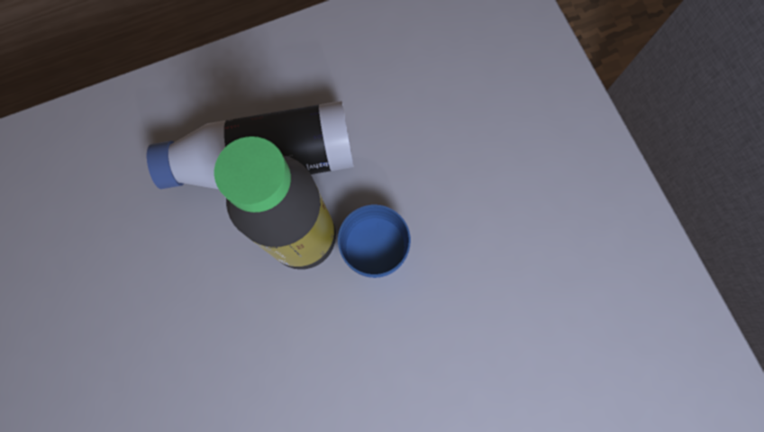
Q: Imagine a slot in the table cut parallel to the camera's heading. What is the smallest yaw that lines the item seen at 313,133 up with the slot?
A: 84 deg.
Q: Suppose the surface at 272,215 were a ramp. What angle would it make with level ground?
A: 70 deg.
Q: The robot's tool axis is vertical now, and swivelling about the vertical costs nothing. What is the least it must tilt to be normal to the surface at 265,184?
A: 0 deg.
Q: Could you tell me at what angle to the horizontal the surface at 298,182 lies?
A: 70 deg.
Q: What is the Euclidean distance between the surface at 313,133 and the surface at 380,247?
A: 86 millimeters.
